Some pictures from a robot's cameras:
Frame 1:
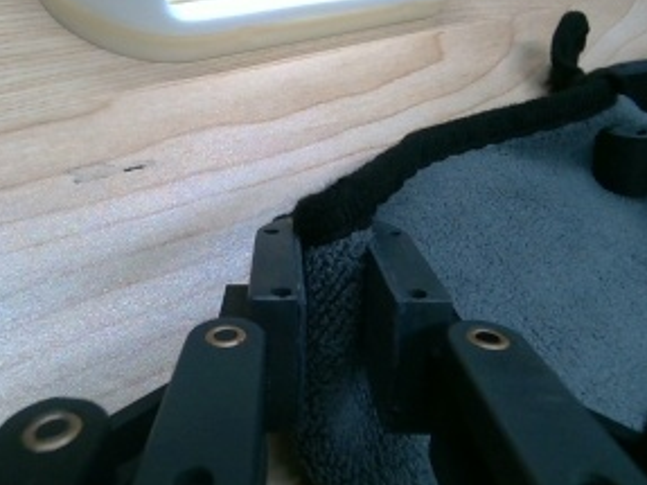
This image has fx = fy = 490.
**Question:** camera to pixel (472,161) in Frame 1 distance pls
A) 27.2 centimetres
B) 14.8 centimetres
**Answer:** B) 14.8 centimetres

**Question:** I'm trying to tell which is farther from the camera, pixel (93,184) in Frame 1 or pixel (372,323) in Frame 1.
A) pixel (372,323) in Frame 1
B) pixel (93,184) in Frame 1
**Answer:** B) pixel (93,184) in Frame 1

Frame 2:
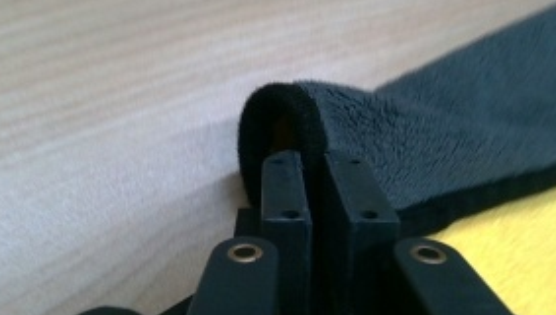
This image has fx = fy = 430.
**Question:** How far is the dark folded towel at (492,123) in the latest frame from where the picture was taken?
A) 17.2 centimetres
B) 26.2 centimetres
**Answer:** A) 17.2 centimetres

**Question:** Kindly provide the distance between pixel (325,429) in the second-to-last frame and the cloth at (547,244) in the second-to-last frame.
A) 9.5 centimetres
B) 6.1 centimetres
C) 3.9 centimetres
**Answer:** A) 9.5 centimetres

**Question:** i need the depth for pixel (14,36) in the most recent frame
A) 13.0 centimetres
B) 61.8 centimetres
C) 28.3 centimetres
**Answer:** A) 13.0 centimetres

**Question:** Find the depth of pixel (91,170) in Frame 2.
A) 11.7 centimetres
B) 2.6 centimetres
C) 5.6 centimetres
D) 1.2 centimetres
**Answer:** A) 11.7 centimetres

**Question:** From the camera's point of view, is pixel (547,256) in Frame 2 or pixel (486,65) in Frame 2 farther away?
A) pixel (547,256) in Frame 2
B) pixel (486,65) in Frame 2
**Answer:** B) pixel (486,65) in Frame 2

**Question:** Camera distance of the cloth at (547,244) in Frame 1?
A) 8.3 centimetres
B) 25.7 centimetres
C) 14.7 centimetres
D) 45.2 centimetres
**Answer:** C) 14.7 centimetres

